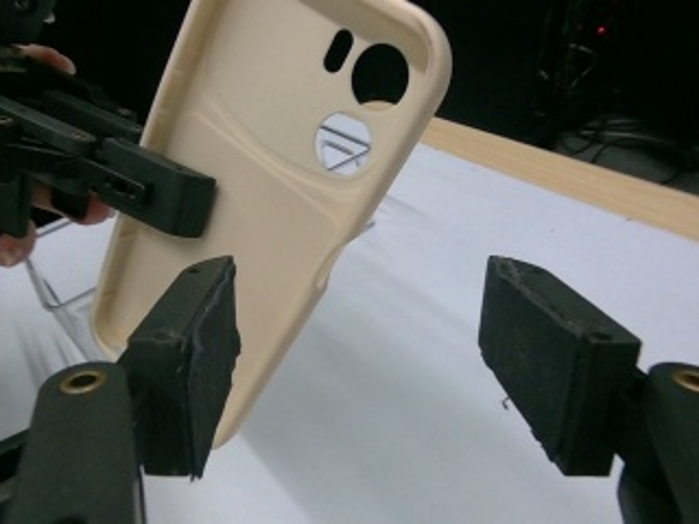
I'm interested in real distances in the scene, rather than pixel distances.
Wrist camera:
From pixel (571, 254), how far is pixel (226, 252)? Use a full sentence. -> A straight line from pixel (571, 254) to pixel (226, 252) would be 11.4 inches long.
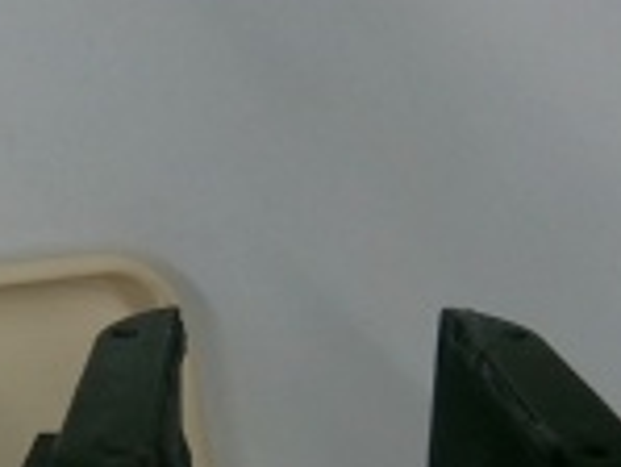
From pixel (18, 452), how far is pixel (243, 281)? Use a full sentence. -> A straight line from pixel (18, 452) to pixel (243, 281) would be 2.1 inches long.
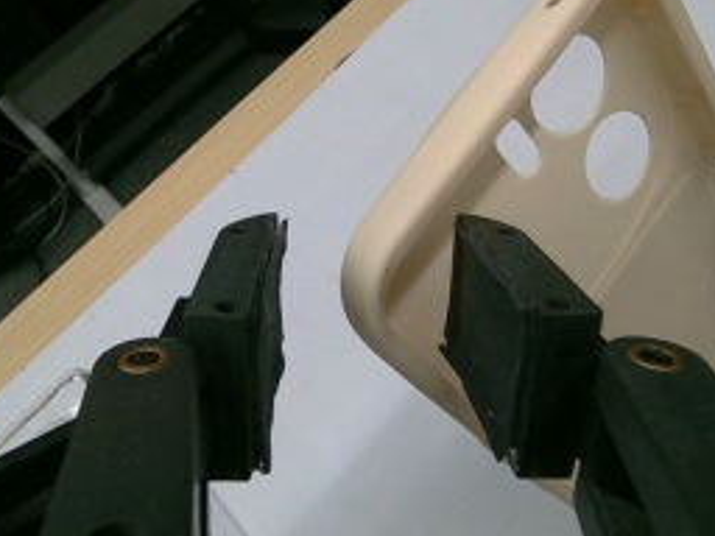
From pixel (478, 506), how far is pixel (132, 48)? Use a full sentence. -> A straight line from pixel (478, 506) to pixel (132, 48) would be 65.5 inches long.
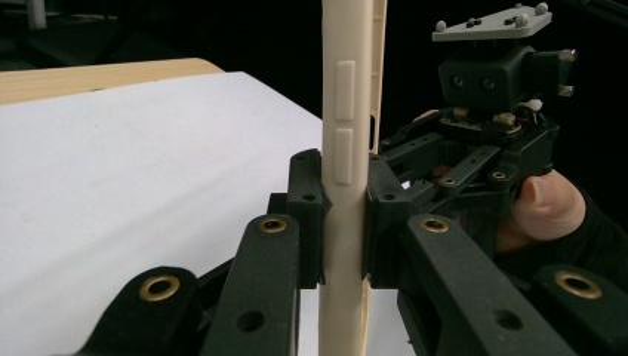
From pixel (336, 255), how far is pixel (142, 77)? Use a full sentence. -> A straight line from pixel (336, 255) to pixel (142, 77) would be 19.7 inches long.
